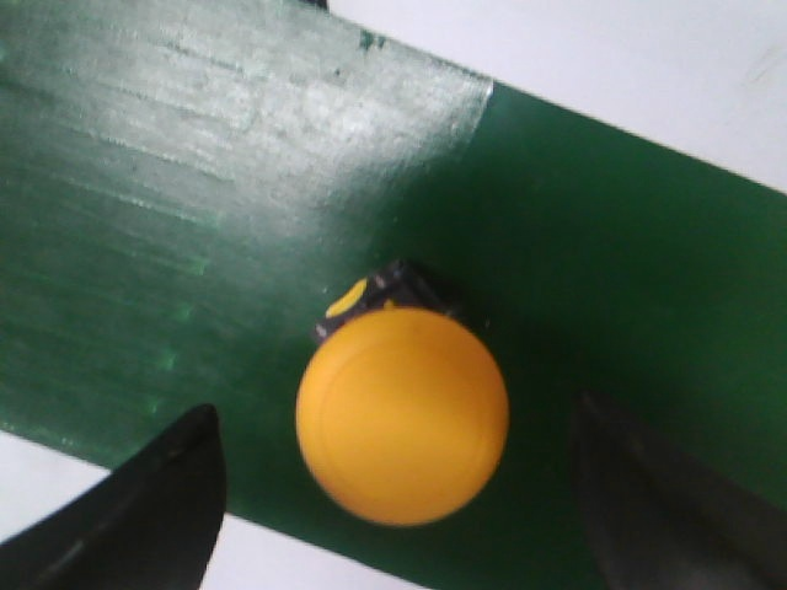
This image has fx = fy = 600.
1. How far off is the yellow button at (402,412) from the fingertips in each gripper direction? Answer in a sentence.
For the jaws to reach the yellow button at (402,412), they need to travel 0.0 centimeters right, 1.3 centimeters up and 0.8 centimeters back.
